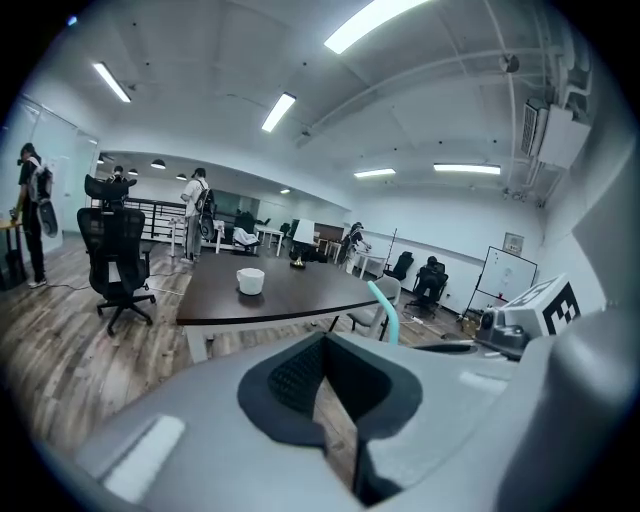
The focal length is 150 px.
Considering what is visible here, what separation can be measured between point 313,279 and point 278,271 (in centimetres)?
23.5

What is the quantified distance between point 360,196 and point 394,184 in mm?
1413

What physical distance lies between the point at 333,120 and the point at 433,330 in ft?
14.46

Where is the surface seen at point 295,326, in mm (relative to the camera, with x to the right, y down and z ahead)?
(-281, 755, 1553)

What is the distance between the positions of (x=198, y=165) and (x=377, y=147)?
4980 mm

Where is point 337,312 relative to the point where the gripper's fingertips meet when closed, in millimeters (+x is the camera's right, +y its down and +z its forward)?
(69, 208, 579)

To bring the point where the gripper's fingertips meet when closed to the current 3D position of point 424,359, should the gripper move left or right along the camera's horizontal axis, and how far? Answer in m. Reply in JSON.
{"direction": "right", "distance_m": 0.042}

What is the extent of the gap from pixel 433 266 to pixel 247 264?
9.261ft

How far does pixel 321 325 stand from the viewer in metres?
1.69

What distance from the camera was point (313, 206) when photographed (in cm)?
633.6

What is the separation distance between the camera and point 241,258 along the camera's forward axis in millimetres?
1033

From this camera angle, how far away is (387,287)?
143.3 centimetres

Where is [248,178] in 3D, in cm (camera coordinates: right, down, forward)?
(-269.6, -293.8, 491.5)

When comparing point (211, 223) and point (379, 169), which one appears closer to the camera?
point (211, 223)

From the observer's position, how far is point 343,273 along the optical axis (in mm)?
1318

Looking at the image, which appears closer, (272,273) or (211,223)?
(272,273)

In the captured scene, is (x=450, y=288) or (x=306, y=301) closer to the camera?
(x=306, y=301)

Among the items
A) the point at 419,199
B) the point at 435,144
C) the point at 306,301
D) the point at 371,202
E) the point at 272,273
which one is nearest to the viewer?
the point at 306,301

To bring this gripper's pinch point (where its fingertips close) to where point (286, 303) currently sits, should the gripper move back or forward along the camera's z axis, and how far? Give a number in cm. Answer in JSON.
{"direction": "forward", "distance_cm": 48.1}

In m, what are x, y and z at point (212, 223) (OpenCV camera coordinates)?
(-1.895, -0.595, 2.272)

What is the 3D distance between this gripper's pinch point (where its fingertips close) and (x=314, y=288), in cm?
73.5

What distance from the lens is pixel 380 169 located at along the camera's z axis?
297.1cm

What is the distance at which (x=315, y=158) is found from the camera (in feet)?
13.79

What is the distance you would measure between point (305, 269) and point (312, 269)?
0.07m

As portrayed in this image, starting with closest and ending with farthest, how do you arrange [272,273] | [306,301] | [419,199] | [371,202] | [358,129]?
[306,301] → [272,273] → [358,129] → [419,199] → [371,202]

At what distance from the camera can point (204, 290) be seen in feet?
1.63

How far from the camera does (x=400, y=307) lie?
8.987ft
